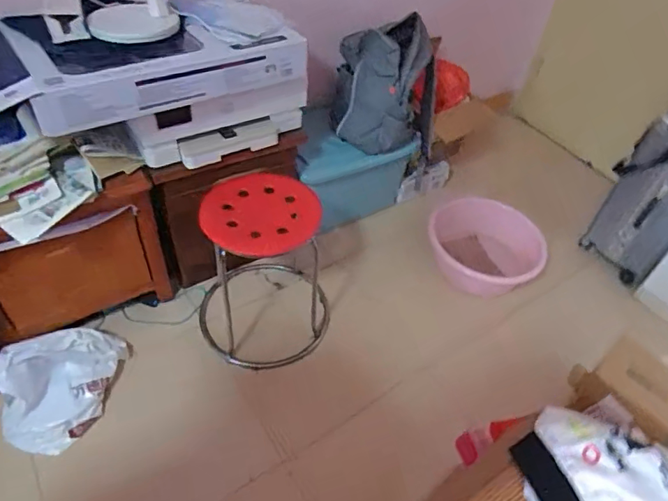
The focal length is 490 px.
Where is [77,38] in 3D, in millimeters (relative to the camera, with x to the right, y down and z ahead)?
(-526, -436, 1030)

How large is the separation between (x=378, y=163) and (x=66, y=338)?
1.040m

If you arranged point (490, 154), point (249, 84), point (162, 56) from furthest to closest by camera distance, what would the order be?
1. point (490, 154)
2. point (249, 84)
3. point (162, 56)

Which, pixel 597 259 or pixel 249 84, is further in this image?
pixel 597 259

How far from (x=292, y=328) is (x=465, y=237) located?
0.676 metres

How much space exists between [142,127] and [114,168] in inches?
5.31

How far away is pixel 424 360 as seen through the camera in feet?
4.863

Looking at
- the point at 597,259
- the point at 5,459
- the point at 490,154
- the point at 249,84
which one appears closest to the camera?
the point at 249,84

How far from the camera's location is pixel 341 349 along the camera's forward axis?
1.540 metres

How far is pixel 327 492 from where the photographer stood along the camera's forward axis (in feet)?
4.362

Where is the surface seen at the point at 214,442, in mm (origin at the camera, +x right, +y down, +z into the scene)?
(-338, 547, 1437)

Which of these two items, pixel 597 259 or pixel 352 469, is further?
pixel 597 259

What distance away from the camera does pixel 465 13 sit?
1595 millimetres

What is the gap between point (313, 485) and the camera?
52.78 inches

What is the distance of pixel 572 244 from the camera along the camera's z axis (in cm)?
189.5

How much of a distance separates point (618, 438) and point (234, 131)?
1.038 meters

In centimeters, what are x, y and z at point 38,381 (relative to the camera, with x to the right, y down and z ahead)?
(-69.3, 30.8, 121.3)

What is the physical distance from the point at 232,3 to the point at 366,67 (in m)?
0.437

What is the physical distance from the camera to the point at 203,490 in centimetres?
135.9

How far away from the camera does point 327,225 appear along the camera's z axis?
1.682m

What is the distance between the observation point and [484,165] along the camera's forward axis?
6.962ft

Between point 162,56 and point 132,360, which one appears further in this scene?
point 132,360

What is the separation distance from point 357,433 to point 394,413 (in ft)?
0.394
